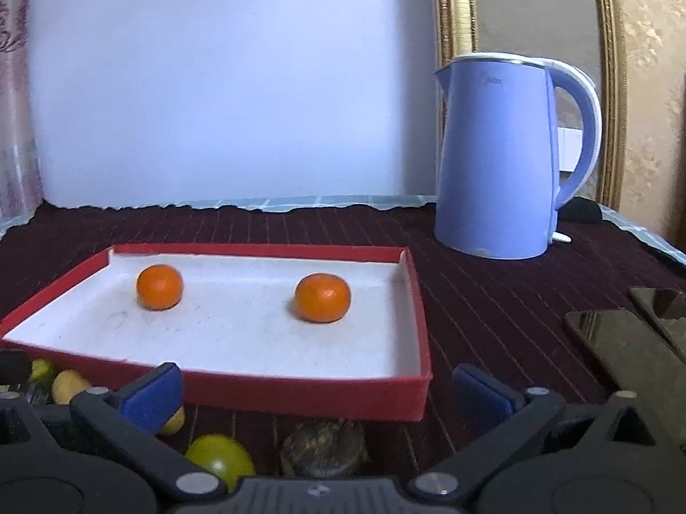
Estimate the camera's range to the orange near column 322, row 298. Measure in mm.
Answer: 304 mm
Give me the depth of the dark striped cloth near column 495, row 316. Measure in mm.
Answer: 314 mm
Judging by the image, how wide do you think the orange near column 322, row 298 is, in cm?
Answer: 4.3 cm
